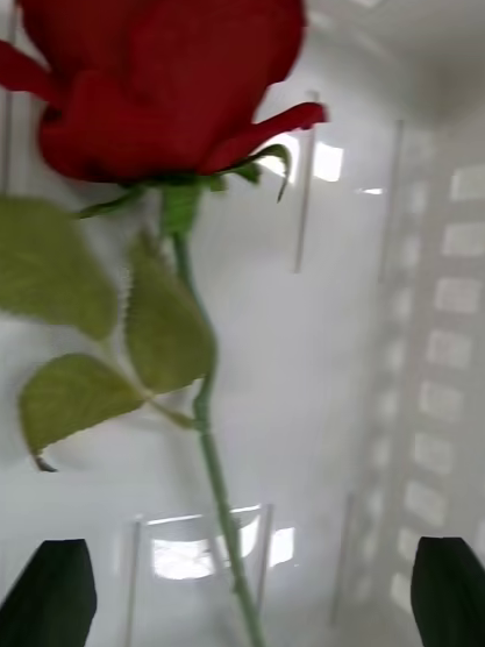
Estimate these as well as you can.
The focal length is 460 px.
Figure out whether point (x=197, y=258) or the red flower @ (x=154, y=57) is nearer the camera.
red flower @ (x=154, y=57)
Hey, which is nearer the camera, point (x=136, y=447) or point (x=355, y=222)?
point (x=136, y=447)
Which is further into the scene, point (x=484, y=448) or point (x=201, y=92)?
point (x=484, y=448)
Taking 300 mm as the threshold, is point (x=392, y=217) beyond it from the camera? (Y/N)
N
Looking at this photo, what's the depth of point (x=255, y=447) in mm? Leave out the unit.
197
